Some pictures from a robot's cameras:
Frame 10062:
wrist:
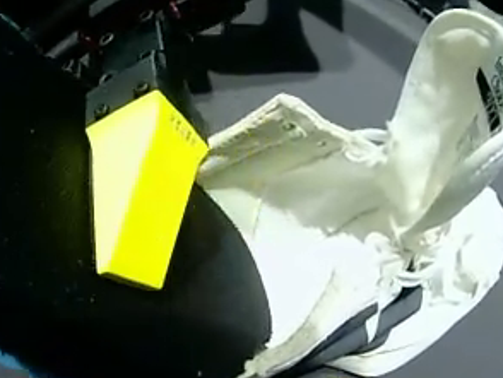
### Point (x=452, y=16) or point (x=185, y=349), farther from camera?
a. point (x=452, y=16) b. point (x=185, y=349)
a. point (x=452, y=16)

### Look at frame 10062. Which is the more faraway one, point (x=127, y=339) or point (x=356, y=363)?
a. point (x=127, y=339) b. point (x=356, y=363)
b. point (x=356, y=363)

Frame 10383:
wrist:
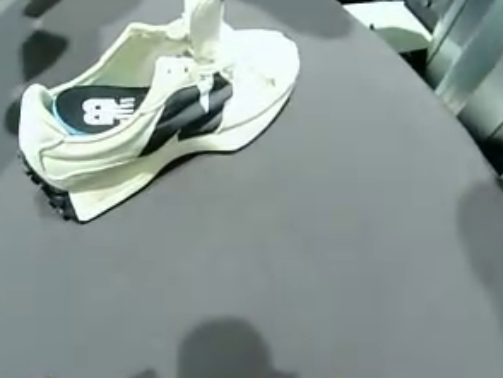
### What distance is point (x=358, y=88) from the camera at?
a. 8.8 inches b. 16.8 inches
b. 16.8 inches

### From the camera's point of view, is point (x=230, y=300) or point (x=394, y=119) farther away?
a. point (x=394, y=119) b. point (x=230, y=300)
a. point (x=394, y=119)

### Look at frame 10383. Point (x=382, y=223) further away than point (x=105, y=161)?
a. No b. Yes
b. Yes

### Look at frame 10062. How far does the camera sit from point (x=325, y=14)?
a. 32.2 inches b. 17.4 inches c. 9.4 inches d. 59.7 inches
b. 17.4 inches

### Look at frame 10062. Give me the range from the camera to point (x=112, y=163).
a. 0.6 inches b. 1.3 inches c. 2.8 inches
c. 2.8 inches

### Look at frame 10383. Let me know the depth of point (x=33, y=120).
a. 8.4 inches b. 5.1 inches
a. 8.4 inches

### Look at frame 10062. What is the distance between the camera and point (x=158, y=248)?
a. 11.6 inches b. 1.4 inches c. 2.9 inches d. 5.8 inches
c. 2.9 inches

